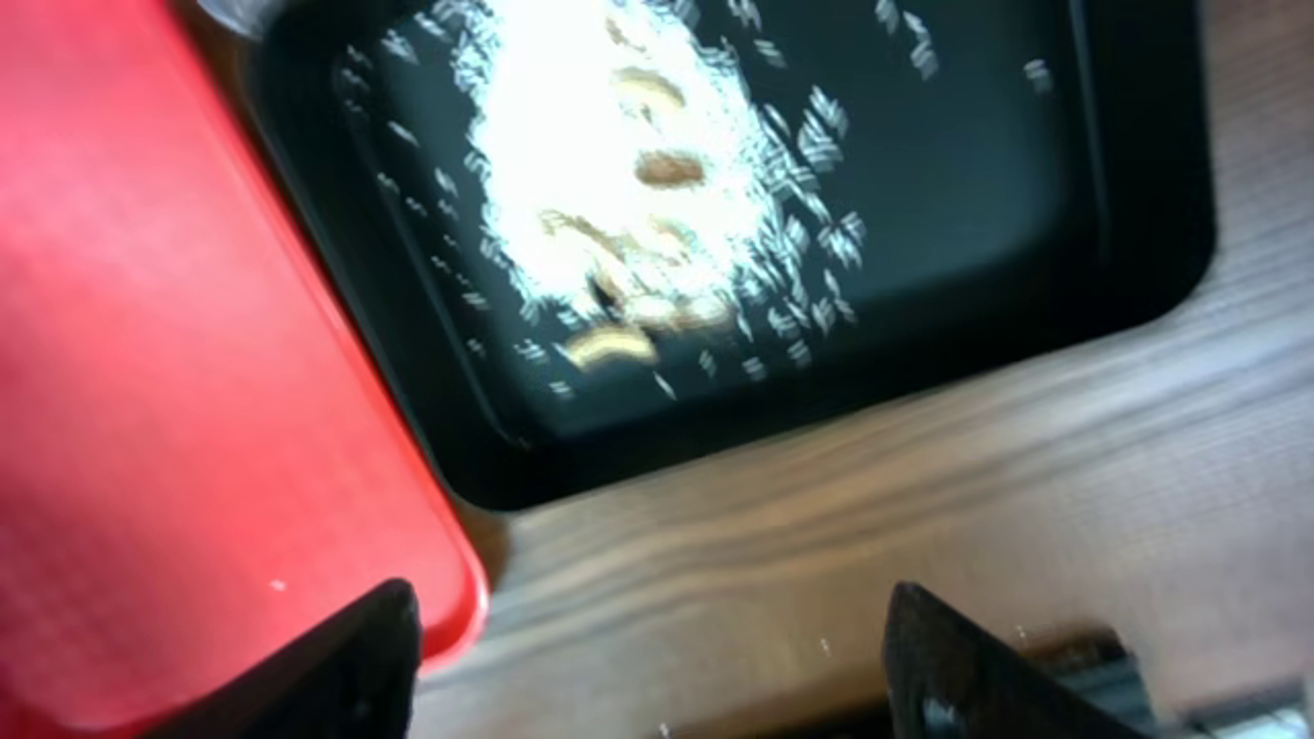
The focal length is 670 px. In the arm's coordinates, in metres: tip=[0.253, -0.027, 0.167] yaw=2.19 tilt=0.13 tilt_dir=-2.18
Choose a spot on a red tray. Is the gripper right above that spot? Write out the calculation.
Red tray: pixel (220, 495)
Spot straight below the gripper: (672, 324)
Offset right in the picture ≈ -0.202 m
Offset up in the picture ≈ -0.086 m
Picture right, in the arm's axes = (cos(yaw), sin(yaw)) = (cos(2.19), sin(2.19)) = (-0.580, 0.814)
Picture up, in the arm's axes = (-sin(yaw), cos(yaw)) = (-0.814, -0.580)
Move = offset right * picture right + offset up * picture up = -0.202 * (-0.580, 0.814) + (-0.086) * (-0.814, -0.580) = (0.187, -0.115) m
Goal = tip + move = (0.253, -0.027) + (0.187, -0.115) = (0.440, -0.142) m
Length of the move = sqrt(0.187^2 + (-0.115)^2) = 0.220 m
Lined up (within 0.02 m)? 0.220 >= 0.02, so no
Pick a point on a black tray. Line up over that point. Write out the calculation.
Black tray: pixel (1029, 187)
Spot straight below the gripper: (672, 324)
Offset right in the picture ≈ 0.126 m
Offset up in the picture ≈ 0.053 m
Picture right, in the arm's axes = (cos(yaw), sin(yaw)) = (cos(2.19), sin(2.19)) = (-0.580, 0.814)
Picture up, in the arm's axes = (-sin(yaw), cos(yaw)) = (-0.814, -0.580)
Move = offset right * picture right + offset up * picture up = 0.126 * (-0.580, 0.814) + 0.053 * (-0.814, -0.580) = (-0.116, 0.072) m
Goal = tip + move = (0.253, -0.027) + (-0.116, 0.072) = (0.137, 0.045) m
Length of the move = sqrt((-0.116)^2 + 0.072^2) = 0.137 m
Already lined up (within 0.02 m)? 0.137 >= 0.02, so no
